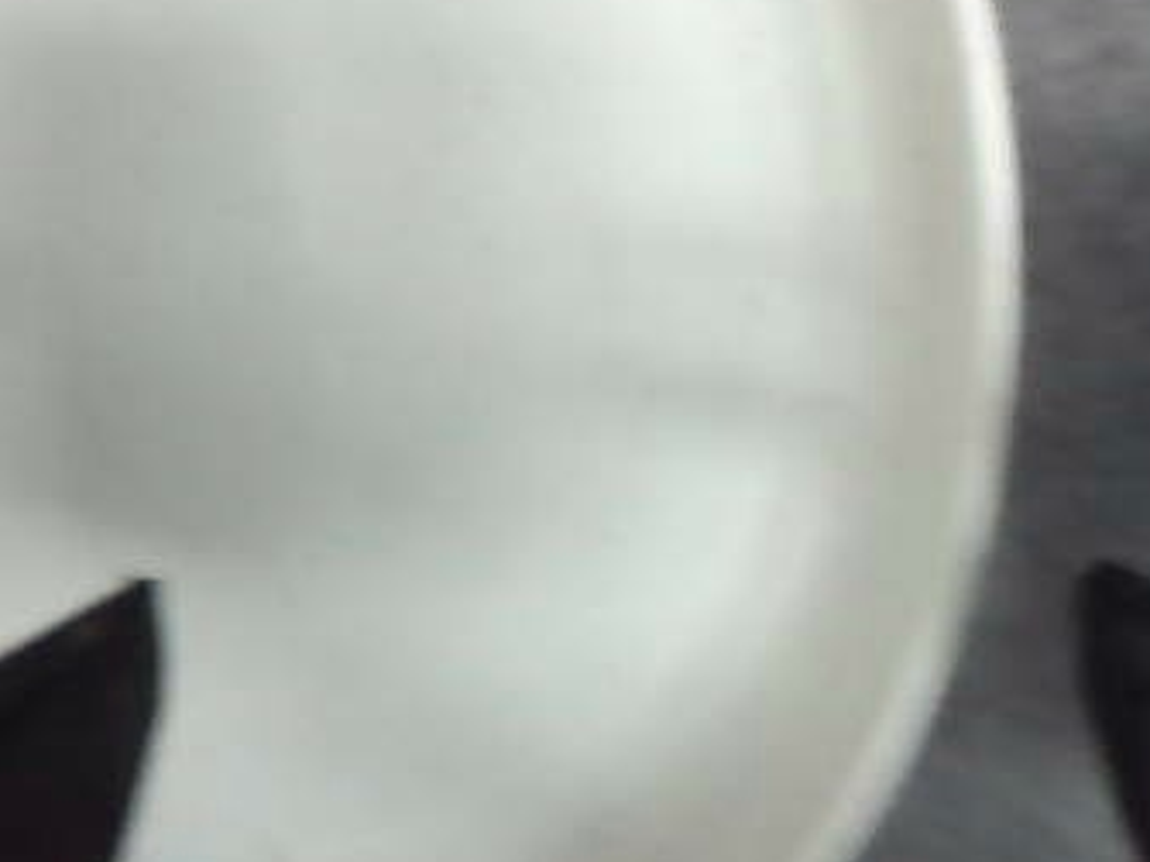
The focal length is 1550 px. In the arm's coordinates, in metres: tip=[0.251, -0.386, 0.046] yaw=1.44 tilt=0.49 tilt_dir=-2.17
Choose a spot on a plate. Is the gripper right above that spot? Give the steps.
Plate: at (252, 46)
Spot straight below the gripper: (745, 537)
Offset right in the picture ≈ -0.055 m
Offset up in the picture ≈ 0.049 m
Picture right, in the arm's axes = (cos(yaw), sin(yaw)) = (cos(1.44), sin(1.44)) = (0.130, 0.991)
Picture up, in the arm's axes = (-sin(yaw), cos(yaw)) = (-0.991, 0.130)
Move = offset right × picture right + offset up × picture up = -0.055 × (0.130, 0.991) + 0.049 × (-0.991, 0.130) = (-0.056, -0.048) m
Target = tip + move = (0.251, -0.386) + (-0.056, -0.048) = (0.195, -0.434) m
Length of the move = √((-0.056)² + (-0.048)²) = 0.074 m
Lined up (within 0.02 m)? 0.074 ≥ 0.02, so no
